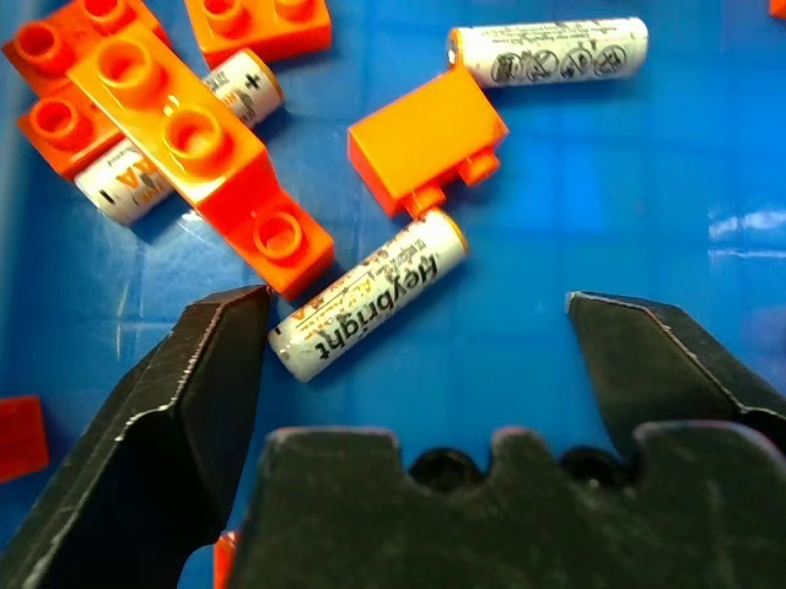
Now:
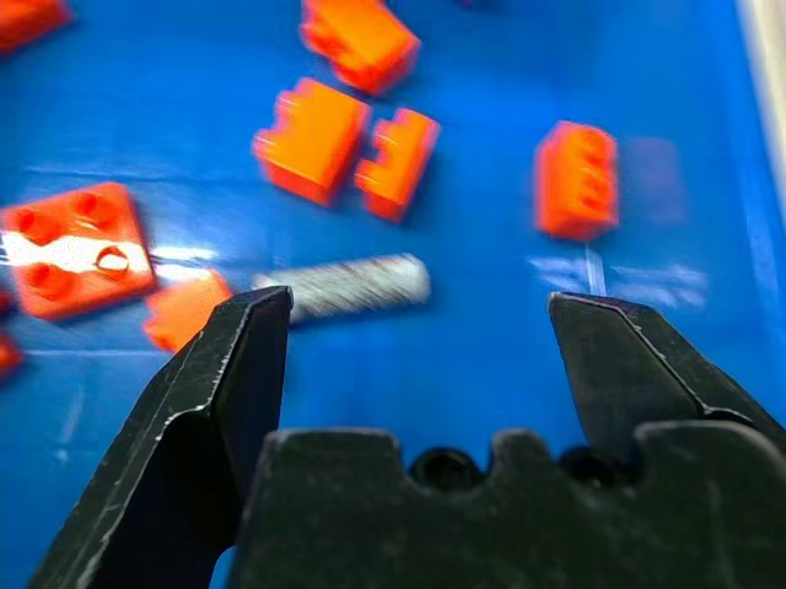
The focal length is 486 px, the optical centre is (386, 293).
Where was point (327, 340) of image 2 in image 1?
[526, 108]
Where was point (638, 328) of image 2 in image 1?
on the gripper
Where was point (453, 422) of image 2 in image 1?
[672, 208]
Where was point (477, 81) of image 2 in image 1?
out of view
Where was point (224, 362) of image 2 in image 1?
on the gripper
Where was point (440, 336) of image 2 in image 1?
[653, 114]
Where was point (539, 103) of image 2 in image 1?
out of view
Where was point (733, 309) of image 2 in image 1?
out of view
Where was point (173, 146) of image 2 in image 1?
out of view
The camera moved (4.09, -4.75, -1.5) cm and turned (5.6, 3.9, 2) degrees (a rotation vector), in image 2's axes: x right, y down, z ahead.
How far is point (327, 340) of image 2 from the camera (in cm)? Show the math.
In image 1: (526, 108)
Lens distortion: small
With the camera's turn undone = (526, 108) rotated by (-5.6, -3.9, -2) degrees = (482, 159)
Parallax in y = 159 - 340 = -181 px
Pixels from centre = 159 - 293 = -134 px
Depth = (focal length × move down - pixels from centre × move ahead) / parallax = (486 × (-4.75) - (-134) × (-1.5)) / (-181) = (-2308.5 - 201) / (-181) = -2509.5 / (-181) = 13.9 cm
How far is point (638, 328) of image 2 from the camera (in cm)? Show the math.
In image 1: it moves with the camera, so can't triangulate
Depth by eye ≈ 7.3 cm
